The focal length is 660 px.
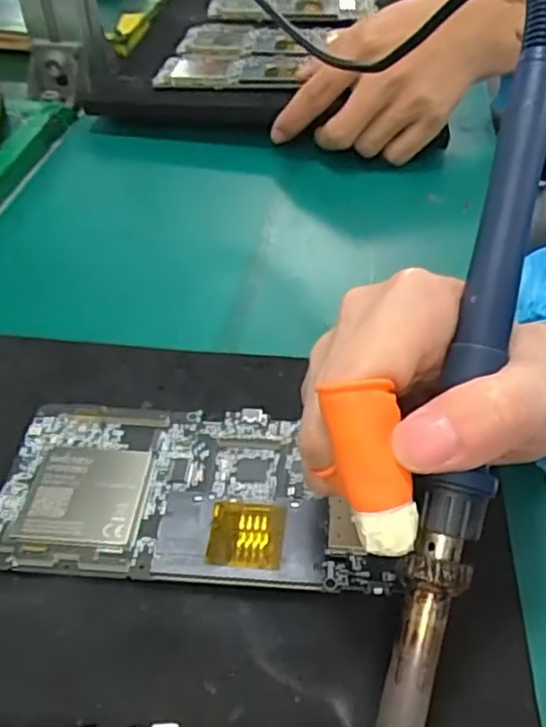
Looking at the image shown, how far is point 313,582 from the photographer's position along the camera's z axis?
213 mm

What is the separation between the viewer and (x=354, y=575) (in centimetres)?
21.6

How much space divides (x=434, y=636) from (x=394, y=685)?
0.017 meters

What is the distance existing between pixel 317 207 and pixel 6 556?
0.280 meters

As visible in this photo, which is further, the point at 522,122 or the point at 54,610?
the point at 54,610

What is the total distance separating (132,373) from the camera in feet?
0.963

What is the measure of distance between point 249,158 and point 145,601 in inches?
12.59

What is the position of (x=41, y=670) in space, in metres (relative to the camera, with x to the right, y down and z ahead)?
(-0.070, 0.093, 0.202)

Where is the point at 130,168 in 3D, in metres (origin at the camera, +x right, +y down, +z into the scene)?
(-0.093, -0.128, 0.446)

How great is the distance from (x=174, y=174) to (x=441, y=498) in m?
0.332

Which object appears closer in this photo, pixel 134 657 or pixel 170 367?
pixel 134 657

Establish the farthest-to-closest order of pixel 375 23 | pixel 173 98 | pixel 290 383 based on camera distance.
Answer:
pixel 173 98 > pixel 375 23 > pixel 290 383

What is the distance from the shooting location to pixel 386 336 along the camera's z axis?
17.1cm

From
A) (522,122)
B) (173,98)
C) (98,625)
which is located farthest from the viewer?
(173,98)

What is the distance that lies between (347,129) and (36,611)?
326 mm

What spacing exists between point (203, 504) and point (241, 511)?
14 millimetres

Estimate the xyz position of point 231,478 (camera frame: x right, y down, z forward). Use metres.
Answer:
(-0.015, 0.043, 0.245)

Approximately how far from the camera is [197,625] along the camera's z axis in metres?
0.213

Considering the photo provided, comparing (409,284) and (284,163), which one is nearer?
(409,284)

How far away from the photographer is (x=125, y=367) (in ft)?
0.970

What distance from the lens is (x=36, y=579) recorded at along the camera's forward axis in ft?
0.727

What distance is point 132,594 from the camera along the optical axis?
0.218 m

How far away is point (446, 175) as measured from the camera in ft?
1.431
